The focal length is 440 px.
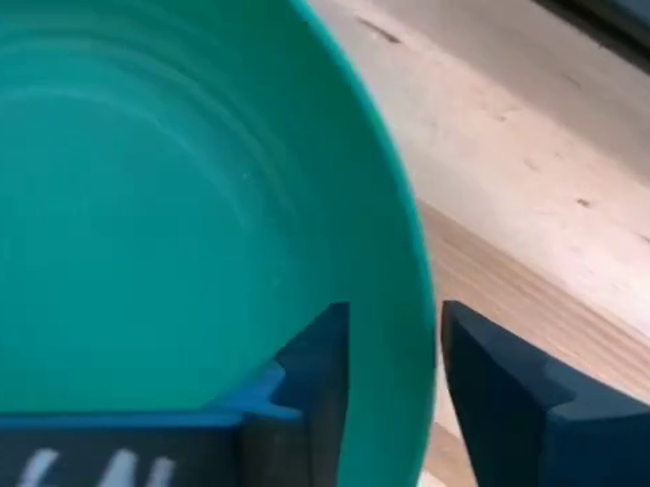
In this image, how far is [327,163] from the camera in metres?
0.142

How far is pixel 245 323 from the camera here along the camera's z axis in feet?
0.501

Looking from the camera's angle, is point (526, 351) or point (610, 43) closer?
point (526, 351)

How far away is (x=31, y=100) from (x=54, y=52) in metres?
0.018

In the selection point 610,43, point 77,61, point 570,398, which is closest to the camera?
point 570,398

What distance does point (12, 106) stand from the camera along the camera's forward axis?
15.8 centimetres

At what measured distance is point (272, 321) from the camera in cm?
15.0

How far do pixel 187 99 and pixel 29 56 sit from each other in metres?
0.056

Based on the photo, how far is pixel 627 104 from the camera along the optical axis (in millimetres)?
133

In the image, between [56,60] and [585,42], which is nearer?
[585,42]

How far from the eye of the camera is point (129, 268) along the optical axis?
0.526 feet

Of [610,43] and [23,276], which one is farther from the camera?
[23,276]

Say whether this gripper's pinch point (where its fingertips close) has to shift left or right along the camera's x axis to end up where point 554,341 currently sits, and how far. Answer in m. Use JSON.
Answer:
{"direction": "right", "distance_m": 0.059}

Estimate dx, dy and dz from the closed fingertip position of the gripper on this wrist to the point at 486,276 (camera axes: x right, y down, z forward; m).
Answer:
(0.037, -0.008, 0.039)

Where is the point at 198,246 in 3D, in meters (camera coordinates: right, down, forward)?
(-0.043, 0.001, 0.155)

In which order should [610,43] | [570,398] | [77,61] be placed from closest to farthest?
1. [570,398]
2. [610,43]
3. [77,61]

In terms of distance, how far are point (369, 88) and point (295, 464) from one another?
0.126 meters

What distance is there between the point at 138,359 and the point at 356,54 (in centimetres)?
13.2

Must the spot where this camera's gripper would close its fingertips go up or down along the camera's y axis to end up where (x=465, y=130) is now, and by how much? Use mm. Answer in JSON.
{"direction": "up", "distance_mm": 57}

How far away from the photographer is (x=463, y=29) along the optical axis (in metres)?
0.141

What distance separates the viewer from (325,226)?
14.5cm

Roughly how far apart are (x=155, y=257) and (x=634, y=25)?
17.1cm

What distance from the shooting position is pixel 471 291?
0.487 feet

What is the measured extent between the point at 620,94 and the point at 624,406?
11.6cm

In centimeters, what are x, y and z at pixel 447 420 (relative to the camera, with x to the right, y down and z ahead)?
(4.3, 6.1, 14.9)

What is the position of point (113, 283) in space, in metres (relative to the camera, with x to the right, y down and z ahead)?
(-0.075, 0.014, 0.162)

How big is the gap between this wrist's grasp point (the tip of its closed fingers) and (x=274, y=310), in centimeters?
5.6
